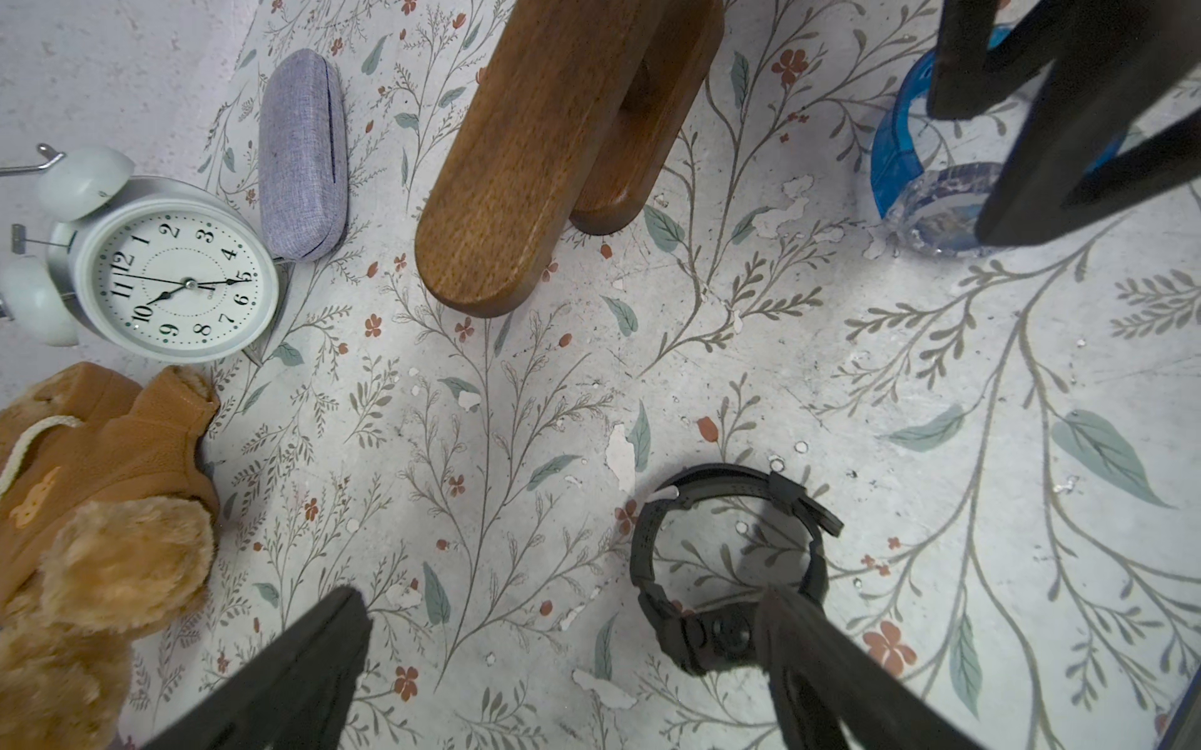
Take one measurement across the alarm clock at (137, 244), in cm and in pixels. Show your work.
True size ≈ 9.8 cm
Edges: (123, 347), (147, 176)
Size in the image = sqrt((147 - 123)^2 + (347 - 176)^2) = 173 px
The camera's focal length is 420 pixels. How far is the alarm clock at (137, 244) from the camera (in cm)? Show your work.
Distance = focal length * true size / size in the image = 420 * 9.8 / 173 = 23.8 cm
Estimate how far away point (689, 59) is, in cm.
19.2
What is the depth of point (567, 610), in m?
0.20
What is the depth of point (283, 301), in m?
0.33
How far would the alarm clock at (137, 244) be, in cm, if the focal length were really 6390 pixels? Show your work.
Distance = focal length * true size / size in the image = 6390 * 9.8 / 173 = 362.0 cm
